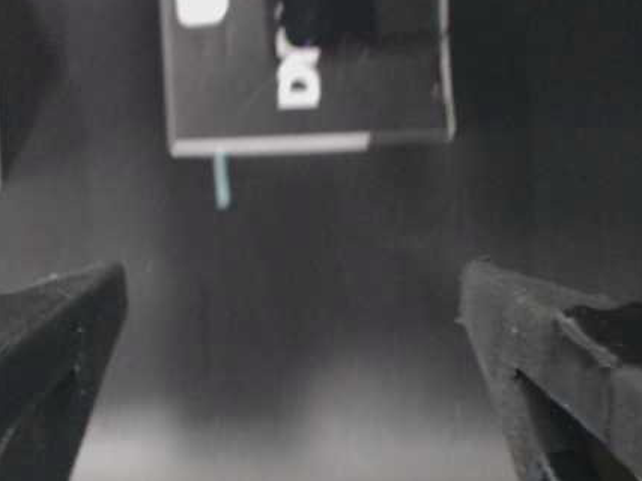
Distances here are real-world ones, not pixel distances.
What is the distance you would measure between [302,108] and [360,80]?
0.033ft

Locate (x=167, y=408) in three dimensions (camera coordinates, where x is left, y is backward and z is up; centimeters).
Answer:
(3.5, -21.9, -3.8)

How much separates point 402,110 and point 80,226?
0.298 feet

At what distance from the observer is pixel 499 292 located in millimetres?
154

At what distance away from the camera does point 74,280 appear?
13.7cm

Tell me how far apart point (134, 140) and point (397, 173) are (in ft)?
0.191

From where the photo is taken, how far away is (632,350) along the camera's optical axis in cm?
11.1

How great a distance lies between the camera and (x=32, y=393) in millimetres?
114

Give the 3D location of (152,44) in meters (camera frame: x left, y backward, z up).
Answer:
(0.037, -0.213, 0.043)

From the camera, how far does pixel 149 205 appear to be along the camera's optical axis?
21.6 centimetres

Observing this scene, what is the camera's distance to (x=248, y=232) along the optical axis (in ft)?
0.705

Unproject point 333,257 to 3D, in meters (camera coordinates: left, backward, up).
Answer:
(-0.003, -0.214, -0.004)

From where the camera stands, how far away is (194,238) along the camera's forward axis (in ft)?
0.707

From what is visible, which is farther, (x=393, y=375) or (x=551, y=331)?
(x=393, y=375)

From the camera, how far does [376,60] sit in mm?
157

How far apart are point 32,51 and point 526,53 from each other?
107 mm

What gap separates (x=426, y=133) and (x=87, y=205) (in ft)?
0.297

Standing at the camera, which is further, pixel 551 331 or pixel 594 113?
pixel 594 113

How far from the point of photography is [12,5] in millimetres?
214

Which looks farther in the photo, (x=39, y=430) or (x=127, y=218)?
(x=127, y=218)

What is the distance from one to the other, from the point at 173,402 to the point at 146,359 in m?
0.011
